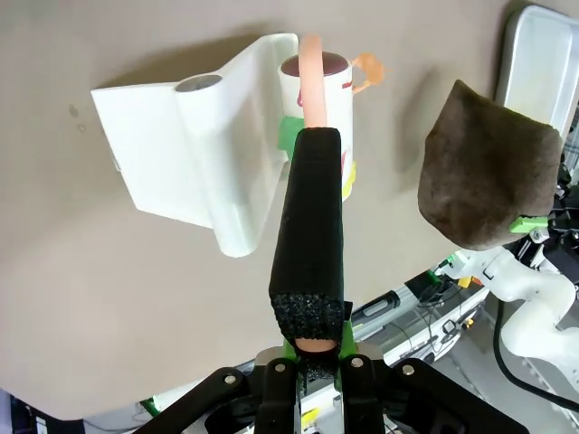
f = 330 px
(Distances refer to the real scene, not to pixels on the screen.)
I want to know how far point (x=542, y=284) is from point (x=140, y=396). Approx. 900 millimetres.
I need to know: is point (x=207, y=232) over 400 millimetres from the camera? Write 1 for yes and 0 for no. 0
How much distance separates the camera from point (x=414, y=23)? Approx. 249 millimetres.
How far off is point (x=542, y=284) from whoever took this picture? Approx. 642 millimetres.
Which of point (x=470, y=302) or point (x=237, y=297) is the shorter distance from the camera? Point (x=237, y=297).
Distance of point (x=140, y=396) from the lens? Approx. 427 millimetres.
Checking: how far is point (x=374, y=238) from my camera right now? Approx. 425 millimetres.
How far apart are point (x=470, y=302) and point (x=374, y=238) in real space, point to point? Approx. 900 millimetres.
